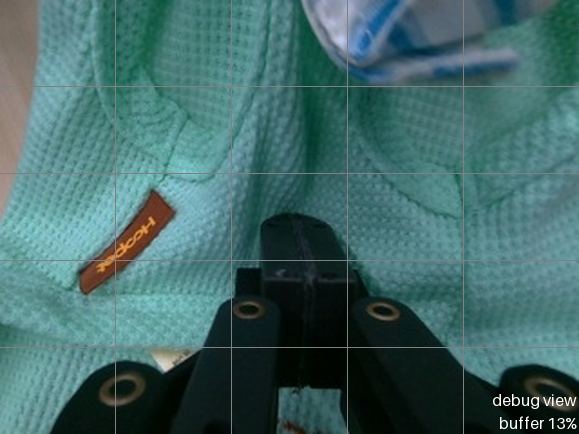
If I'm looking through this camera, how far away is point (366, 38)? Roughly 8.3 cm from the viewpoint.
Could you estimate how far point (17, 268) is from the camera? 11.5 cm from the camera.
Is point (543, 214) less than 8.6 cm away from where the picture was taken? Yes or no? no
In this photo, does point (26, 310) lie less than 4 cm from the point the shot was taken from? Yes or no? no
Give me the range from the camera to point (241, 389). 5.1 cm or so.
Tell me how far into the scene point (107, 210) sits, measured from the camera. It's 10.2 cm away.
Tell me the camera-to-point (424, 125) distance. About 10.3 cm from the camera.
